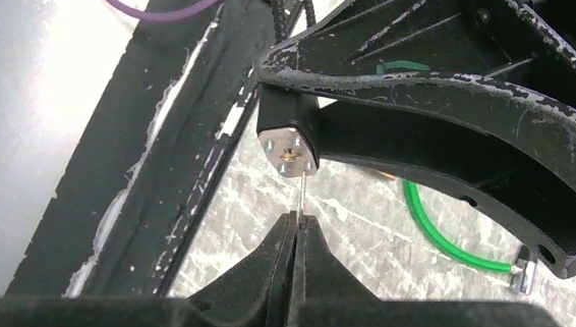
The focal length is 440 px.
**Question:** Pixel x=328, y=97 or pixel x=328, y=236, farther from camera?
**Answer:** Pixel x=328, y=236

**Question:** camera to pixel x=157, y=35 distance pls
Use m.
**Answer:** ~0.406m

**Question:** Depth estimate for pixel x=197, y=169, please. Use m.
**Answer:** ~0.423m

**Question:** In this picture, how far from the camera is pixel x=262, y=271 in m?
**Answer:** ~0.093m

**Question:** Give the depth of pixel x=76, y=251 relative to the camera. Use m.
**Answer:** ~0.397m

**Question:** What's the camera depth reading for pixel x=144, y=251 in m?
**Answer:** ~0.413m

